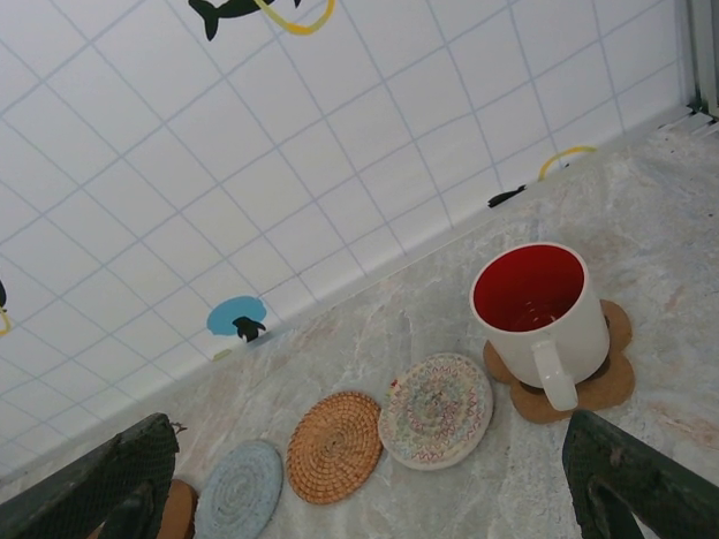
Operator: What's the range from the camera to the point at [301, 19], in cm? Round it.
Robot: 43
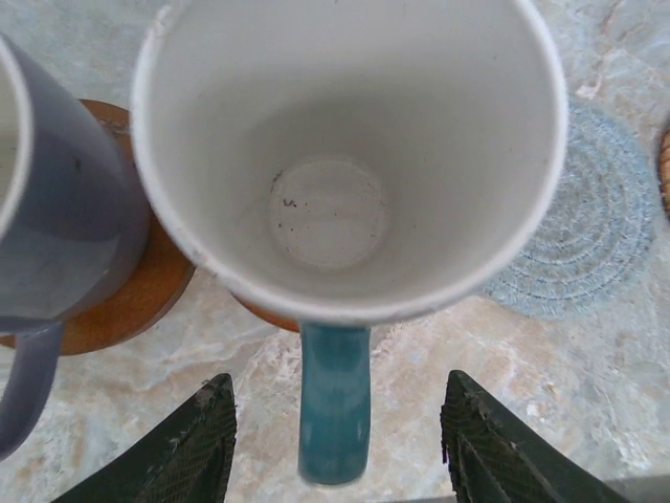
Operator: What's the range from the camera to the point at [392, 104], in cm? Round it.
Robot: 12
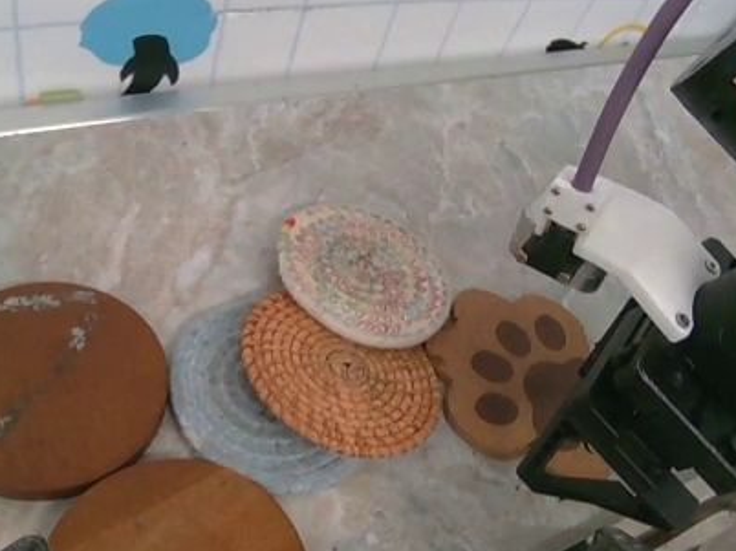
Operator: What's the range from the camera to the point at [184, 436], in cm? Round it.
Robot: 33
